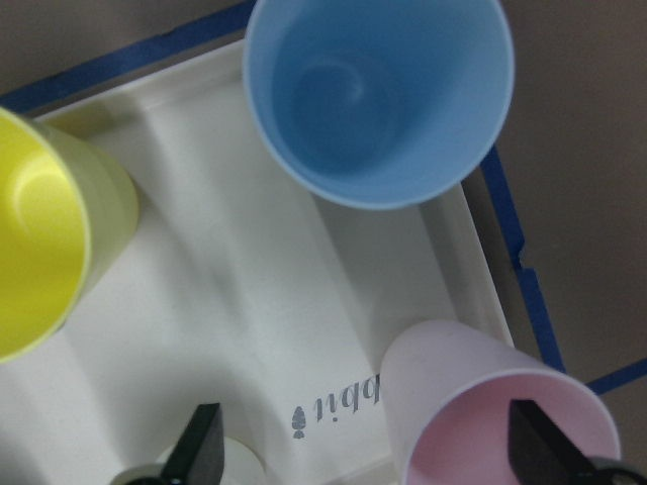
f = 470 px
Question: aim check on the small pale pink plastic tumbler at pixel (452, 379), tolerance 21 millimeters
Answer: no

